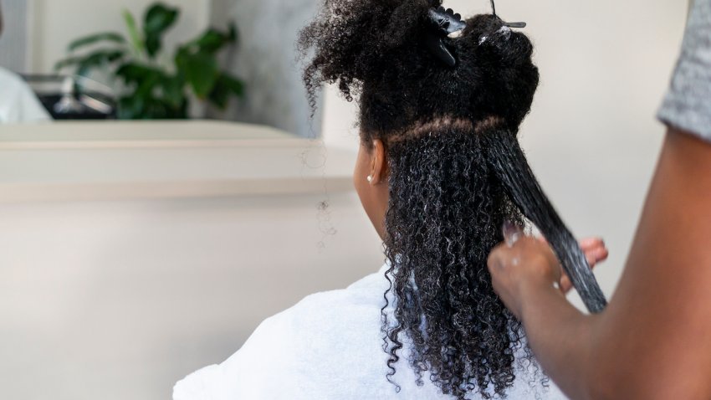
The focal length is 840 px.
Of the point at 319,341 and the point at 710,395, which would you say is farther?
the point at 319,341

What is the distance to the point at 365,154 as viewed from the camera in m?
0.99

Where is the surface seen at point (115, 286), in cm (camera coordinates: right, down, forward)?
(-42, 15, 147)

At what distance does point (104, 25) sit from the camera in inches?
111

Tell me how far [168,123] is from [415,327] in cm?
145

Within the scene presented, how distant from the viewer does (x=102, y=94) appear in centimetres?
288

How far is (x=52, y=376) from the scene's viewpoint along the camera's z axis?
4.75ft

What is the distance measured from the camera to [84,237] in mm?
1434

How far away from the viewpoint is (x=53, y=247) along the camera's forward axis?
55.5 inches

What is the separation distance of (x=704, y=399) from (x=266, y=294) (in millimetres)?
1198

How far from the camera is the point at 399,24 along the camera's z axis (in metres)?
0.93

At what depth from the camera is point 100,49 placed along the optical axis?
9.40 ft

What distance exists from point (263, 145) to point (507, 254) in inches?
53.0

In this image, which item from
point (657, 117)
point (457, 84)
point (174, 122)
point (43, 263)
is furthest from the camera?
point (174, 122)

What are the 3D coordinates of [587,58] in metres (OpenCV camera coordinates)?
(0.56, -0.34, 2.02)

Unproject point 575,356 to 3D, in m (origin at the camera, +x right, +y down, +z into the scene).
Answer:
(0.14, 0.10, 0.52)

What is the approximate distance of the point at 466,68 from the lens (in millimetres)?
901

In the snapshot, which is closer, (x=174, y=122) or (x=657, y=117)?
(x=657, y=117)

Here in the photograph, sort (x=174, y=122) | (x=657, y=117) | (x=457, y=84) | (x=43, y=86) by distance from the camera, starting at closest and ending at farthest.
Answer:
(x=657, y=117)
(x=457, y=84)
(x=174, y=122)
(x=43, y=86)

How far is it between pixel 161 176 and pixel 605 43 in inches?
45.0

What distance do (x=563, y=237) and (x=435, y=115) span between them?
0.88 feet

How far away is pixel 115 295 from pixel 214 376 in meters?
0.51
